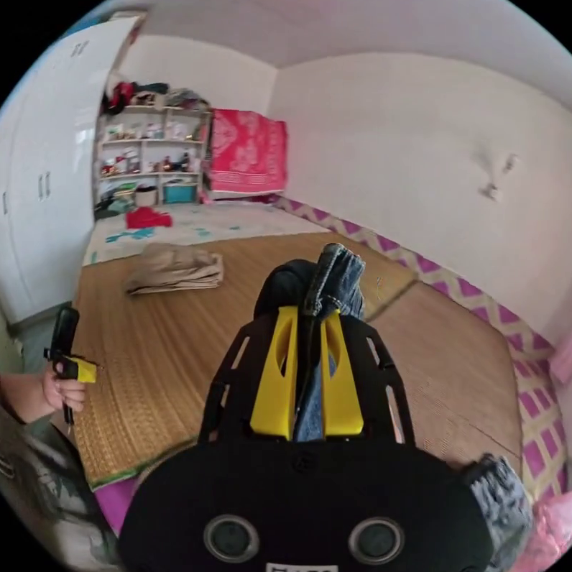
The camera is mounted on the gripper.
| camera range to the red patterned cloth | 245.0 cm |
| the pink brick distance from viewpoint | no pink brick in this image |
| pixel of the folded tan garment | <175, 269> |
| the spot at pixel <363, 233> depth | 217.4 cm |
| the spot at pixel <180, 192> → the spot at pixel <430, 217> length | 302.6 cm |
